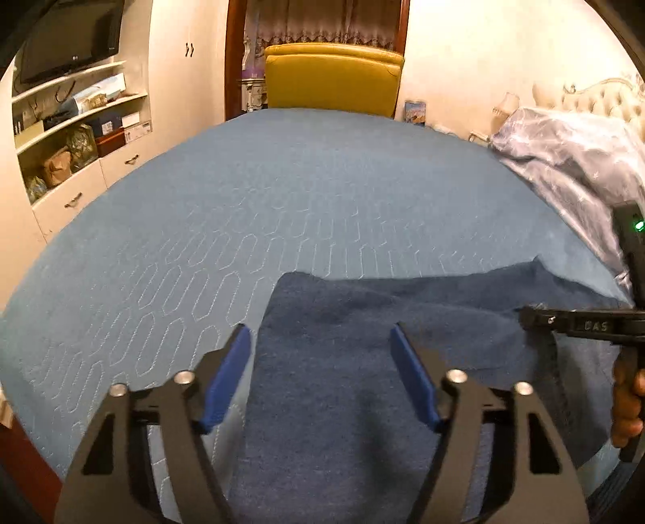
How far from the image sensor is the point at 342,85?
1.14 meters

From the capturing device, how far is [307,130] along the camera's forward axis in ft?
2.52

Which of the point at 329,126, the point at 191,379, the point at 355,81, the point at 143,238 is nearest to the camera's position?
the point at 191,379

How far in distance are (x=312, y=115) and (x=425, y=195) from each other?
2.848ft

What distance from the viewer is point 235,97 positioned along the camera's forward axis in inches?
72.75

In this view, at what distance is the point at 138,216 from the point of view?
0.34 metres

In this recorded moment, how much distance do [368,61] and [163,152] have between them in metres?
1.43

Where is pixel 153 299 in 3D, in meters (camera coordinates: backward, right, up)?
(-0.223, -0.183, -0.035)

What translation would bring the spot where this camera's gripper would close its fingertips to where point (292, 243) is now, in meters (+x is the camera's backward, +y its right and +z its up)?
(-0.182, -0.038, 0.064)

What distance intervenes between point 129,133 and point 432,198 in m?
1.61

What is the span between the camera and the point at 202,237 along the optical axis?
0.31 metres

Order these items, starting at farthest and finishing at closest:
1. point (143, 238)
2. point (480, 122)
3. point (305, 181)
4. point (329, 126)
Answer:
point (480, 122)
point (329, 126)
point (305, 181)
point (143, 238)

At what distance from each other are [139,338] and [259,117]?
1068 mm

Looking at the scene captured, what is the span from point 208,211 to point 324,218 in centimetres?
18.2

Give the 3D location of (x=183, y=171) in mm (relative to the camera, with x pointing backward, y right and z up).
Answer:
(-471, -314, 215)

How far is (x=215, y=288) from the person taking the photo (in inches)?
9.69

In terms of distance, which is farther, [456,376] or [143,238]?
[143,238]

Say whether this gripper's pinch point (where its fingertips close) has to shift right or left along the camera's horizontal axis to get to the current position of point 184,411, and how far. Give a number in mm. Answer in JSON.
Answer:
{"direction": "left", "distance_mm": 39}

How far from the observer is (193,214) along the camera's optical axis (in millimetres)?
346

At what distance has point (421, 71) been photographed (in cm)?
144.5

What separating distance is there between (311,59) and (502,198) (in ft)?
3.96

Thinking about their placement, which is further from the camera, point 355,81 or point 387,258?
point 355,81

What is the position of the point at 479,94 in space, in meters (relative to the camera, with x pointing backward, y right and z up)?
(-1.414, 1.332, 1.468)

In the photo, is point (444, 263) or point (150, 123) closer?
point (444, 263)

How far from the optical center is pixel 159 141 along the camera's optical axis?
125.3 cm

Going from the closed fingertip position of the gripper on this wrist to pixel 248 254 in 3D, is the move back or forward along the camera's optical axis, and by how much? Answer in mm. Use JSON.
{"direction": "forward", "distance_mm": 160}

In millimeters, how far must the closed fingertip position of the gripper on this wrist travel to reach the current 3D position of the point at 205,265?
198
